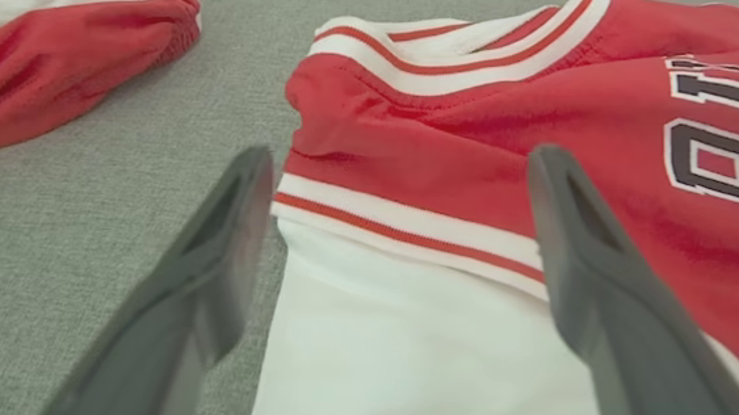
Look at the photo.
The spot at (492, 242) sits 211 mm from the camera.
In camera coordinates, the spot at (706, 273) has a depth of 203 mm.
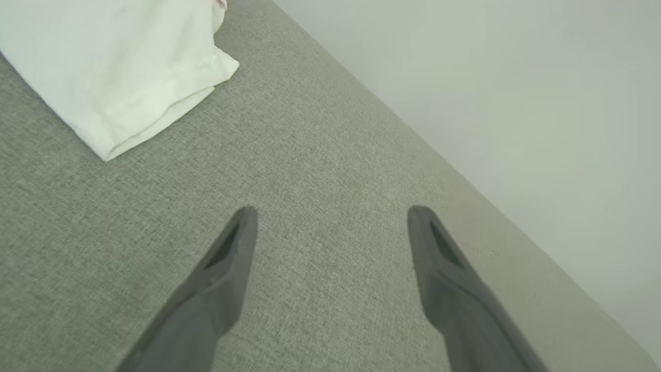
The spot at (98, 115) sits 176 mm from the camera.
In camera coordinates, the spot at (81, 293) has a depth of 139 mm.
